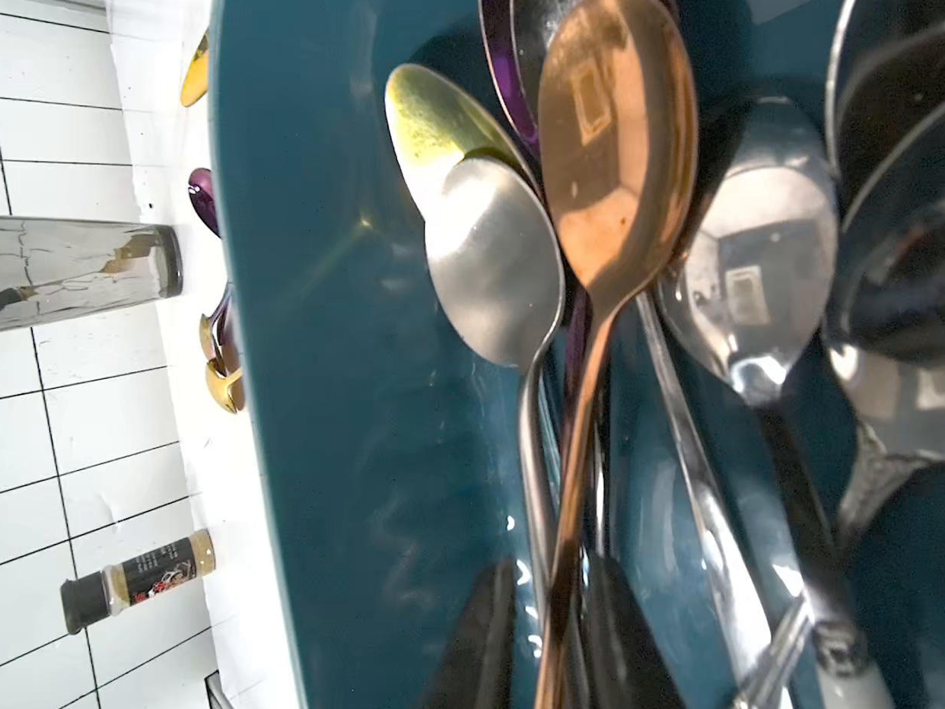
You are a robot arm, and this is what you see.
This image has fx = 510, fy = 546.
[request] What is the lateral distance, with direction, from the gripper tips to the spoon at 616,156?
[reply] Right: 1.1 centimeters.
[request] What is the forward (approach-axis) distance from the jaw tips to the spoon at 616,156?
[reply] Approx. 2.7 centimeters.
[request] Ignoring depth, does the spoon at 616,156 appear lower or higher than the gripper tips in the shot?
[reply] Higher.
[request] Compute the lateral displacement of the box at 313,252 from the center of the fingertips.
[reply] Left: 6.1 centimeters.
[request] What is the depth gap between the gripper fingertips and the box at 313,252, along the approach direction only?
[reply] Approx. 5.8 centimeters.
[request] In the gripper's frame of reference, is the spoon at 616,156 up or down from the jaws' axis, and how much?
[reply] Up: 6.9 centimeters.
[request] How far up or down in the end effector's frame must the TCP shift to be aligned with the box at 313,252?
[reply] Up: 3.9 centimeters.
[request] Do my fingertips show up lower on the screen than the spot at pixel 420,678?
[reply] No.
